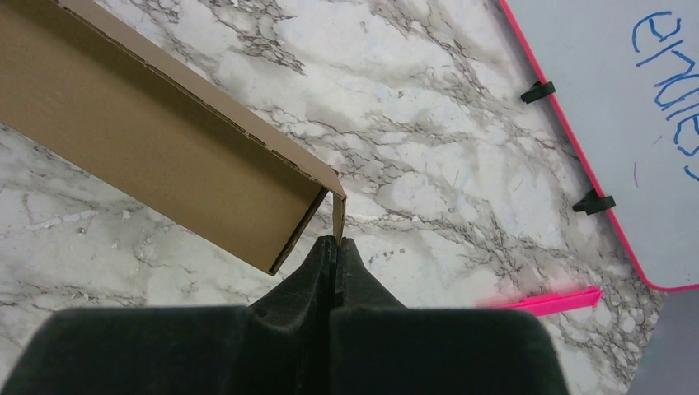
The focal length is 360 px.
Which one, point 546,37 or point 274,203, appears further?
point 546,37

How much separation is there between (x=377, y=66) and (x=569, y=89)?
0.703ft

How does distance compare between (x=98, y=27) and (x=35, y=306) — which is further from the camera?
(x=35, y=306)

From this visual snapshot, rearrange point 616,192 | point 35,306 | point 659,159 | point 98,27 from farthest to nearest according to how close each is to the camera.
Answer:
1. point 616,192
2. point 659,159
3. point 35,306
4. point 98,27

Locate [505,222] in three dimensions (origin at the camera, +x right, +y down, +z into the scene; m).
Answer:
(0.179, 0.027, 0.414)

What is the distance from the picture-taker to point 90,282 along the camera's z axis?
1.012ft

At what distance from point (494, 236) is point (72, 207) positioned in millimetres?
419

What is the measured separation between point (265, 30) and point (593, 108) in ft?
1.167

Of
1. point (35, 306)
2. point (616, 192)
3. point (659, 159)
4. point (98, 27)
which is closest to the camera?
point (98, 27)

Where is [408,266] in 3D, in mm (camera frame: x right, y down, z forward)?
(61, 71, 383)

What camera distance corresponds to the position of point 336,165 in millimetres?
363

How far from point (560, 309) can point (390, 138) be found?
0.285 m

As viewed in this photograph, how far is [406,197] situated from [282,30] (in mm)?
209

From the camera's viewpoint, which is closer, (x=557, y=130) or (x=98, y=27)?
(x=98, y=27)

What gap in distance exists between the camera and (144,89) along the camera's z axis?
157 mm

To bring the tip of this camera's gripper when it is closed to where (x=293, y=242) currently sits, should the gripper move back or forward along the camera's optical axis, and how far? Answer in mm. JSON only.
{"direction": "forward", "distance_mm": 28}

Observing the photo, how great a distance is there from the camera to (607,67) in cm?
36.6

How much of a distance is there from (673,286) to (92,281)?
24.26 inches

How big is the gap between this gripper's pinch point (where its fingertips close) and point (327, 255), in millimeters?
31

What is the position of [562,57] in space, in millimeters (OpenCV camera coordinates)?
(227, -153, 381)

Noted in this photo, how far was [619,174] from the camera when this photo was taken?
39.8 centimetres

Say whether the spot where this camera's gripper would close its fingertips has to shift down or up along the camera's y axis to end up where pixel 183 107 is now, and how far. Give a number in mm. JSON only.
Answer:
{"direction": "up", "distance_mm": 61}

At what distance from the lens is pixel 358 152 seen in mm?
369

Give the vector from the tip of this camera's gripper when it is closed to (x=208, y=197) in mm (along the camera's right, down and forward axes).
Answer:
(-61, -20, 17)

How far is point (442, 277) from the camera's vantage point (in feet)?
1.290

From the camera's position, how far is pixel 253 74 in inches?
13.49

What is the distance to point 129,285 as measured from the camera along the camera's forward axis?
316 mm
